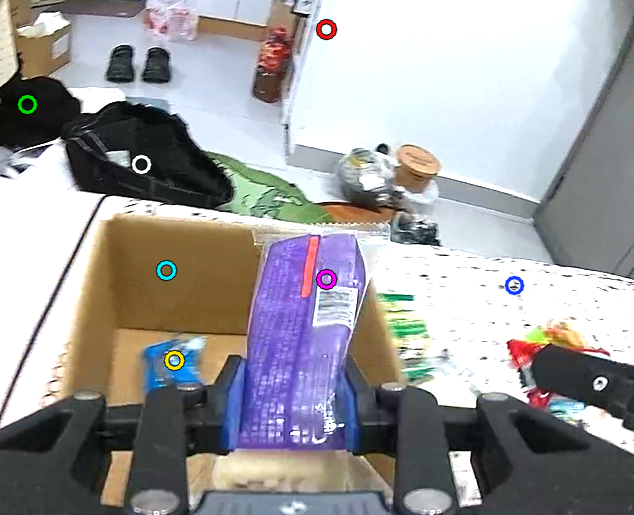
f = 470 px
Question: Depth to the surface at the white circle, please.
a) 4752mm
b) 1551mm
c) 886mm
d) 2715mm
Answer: c

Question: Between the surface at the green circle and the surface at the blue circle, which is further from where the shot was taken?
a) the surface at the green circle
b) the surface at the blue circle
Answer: a

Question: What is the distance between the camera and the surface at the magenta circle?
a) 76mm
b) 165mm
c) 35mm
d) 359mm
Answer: b

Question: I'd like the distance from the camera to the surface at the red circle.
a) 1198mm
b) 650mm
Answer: a

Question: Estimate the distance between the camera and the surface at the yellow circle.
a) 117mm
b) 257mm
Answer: b

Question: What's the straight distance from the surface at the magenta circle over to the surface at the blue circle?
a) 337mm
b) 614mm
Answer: a

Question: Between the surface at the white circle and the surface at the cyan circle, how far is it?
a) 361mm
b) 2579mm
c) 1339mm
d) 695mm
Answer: d

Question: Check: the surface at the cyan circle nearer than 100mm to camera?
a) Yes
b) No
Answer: b

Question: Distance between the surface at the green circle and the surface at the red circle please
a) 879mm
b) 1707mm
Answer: a

